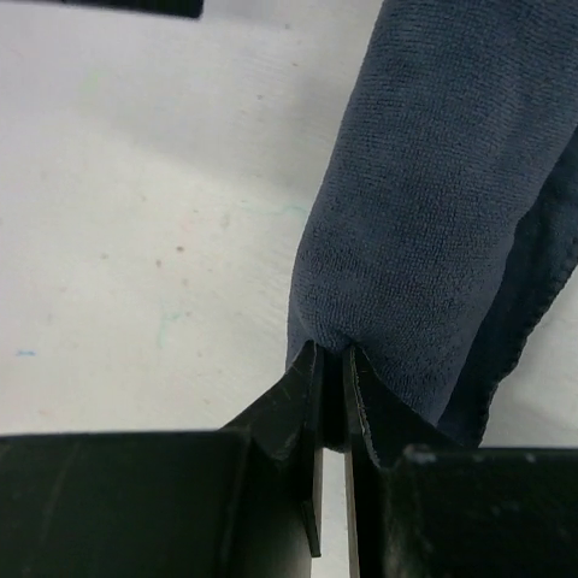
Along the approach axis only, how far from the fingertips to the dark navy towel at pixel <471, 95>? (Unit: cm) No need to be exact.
~4 cm
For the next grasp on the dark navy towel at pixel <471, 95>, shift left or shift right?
Right
